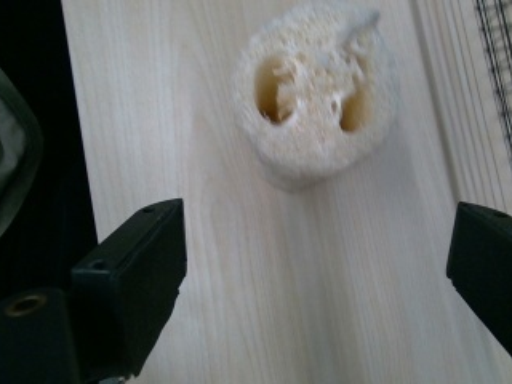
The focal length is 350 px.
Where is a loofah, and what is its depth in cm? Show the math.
Pixel: (317, 87)
Opposite edges: (237, 117), (395, 65)
Apparent size = sqrt((395 - 237)^2 + (117 - 65)^2) = 166 px
Physical size: about 6.0 cm
Depth = focal length * physical size / apparent size = 350 * 6.0 / 166 = 12.7 cm
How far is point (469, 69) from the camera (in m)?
0.206
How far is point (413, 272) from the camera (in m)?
0.198
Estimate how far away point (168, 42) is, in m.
0.207
